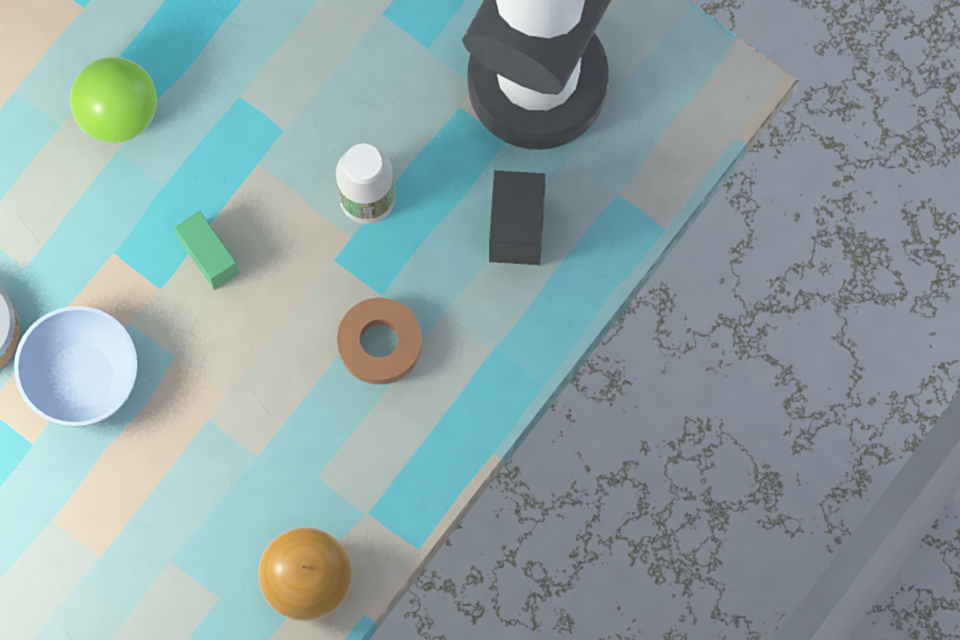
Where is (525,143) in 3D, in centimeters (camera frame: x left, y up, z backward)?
(-3.8, 14.6, -298.2)

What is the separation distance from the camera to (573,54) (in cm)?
280.7

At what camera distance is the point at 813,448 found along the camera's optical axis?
390.7cm

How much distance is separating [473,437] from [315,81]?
0.331m

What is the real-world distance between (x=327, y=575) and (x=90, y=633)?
207mm

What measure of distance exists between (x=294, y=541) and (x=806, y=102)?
4.317 feet

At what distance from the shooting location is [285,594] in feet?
9.354

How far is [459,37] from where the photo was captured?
3.023 meters

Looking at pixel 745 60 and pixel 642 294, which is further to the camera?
pixel 642 294

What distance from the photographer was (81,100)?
294.8 cm

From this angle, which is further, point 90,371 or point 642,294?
point 642,294

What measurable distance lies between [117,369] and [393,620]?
3.212 ft

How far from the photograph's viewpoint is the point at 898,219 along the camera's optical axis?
3.967 m

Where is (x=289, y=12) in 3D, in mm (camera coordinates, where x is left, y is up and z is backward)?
(160, 258, -3029)

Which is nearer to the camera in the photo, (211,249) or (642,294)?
(211,249)

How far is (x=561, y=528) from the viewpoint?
388.8 cm

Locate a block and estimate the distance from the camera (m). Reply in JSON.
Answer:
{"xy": [517, 217], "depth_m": 2.918}

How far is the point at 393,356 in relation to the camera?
9.644 ft
